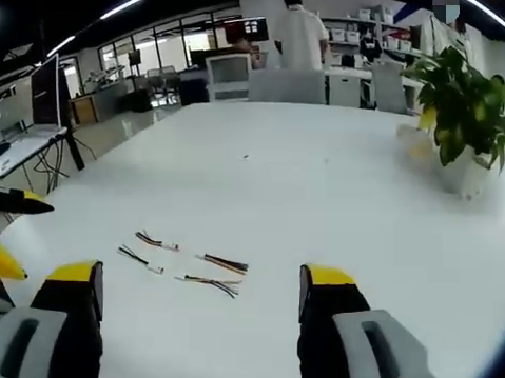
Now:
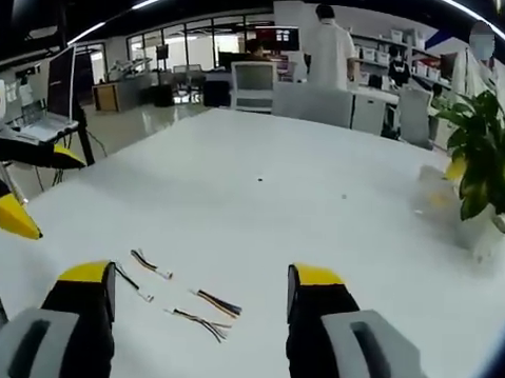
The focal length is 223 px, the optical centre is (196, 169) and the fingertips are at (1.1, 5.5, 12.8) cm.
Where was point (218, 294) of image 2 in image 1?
[223, 256]
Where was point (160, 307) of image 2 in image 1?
[171, 276]
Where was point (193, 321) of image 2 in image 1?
[203, 283]
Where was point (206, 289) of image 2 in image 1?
[211, 254]
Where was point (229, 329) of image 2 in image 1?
[239, 284]
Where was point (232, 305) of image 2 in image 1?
[239, 263]
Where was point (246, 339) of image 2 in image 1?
[256, 294]
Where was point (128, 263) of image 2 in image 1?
[134, 244]
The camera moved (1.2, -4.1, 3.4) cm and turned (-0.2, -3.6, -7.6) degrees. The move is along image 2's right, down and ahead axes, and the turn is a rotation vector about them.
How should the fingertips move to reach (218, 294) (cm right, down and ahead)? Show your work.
Same point in image 1: (223, 256)
Lens distortion: too large to triangulate
Depth: about 27.4 cm
Right of the camera: about 3.0 cm
Down from the camera: about 17.3 cm
From the fingertips = (right, down, depth) - fingertips = (3.0, 17.3, 27.4) - (1.1, 5.5, 12.8) = (1.9, 11.8, 14.6) cm
Between the fingers? no
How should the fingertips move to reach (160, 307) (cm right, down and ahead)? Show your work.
Same point in image 1: (171, 276)
Lens distortion: too large to triangulate
Depth: about 25.8 cm
Right of the camera: about -4.9 cm
Down from the camera: about 18.8 cm
From the fingertips = (right, down, depth) - fingertips = (-4.9, 18.8, 25.8) - (1.1, 5.5, 12.8) = (-6.0, 13.3, 13.0) cm
Between the fingers? no
